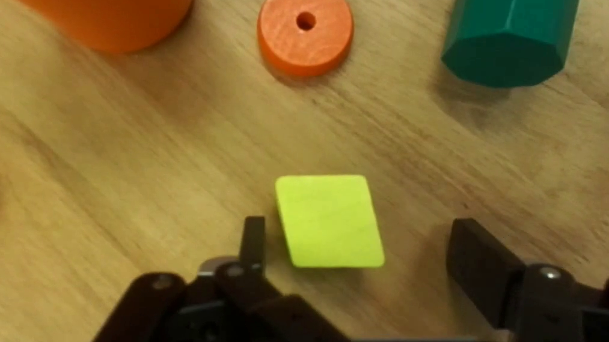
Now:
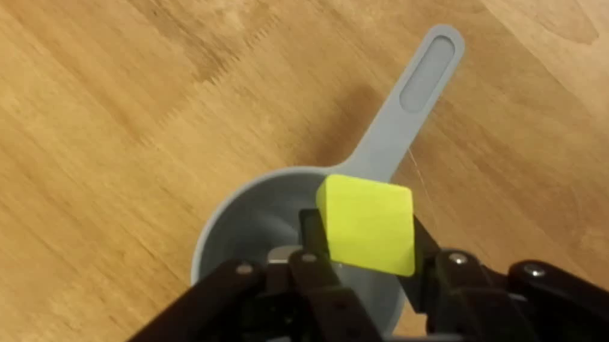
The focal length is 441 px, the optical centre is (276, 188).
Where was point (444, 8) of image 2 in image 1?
out of view
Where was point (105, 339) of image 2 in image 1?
out of view
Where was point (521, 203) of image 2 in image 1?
out of view
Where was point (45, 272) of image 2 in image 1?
out of view
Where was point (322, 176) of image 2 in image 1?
moved
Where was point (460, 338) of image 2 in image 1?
on the gripper
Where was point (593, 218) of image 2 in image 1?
out of view
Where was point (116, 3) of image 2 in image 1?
[414, 199]
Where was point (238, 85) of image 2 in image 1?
hidden
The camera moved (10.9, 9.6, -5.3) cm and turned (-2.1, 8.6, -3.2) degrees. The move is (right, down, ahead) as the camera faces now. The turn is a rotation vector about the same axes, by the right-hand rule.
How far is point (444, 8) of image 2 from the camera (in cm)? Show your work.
Same point in image 1: out of view, so can't triangulate
Depth ≈ 25.7 cm
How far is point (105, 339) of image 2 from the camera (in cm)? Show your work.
Same point in image 1: out of view, so can't triangulate
Depth ≈ 21.5 cm
